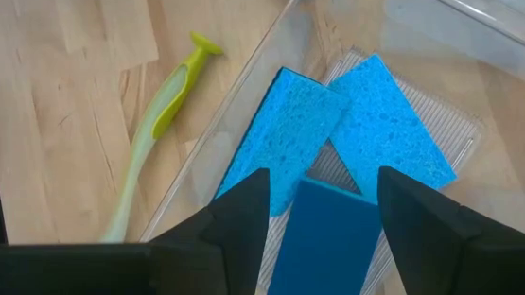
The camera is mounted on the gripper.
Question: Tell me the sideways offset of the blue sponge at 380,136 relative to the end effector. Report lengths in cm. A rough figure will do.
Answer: right 5

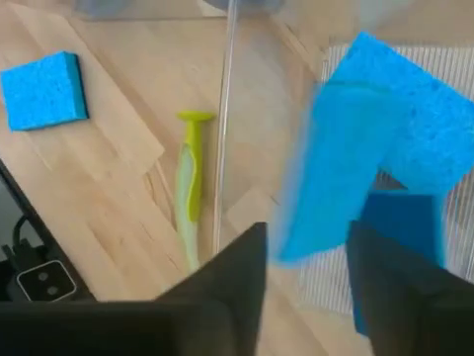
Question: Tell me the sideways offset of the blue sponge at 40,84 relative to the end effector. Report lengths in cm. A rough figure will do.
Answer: left 25

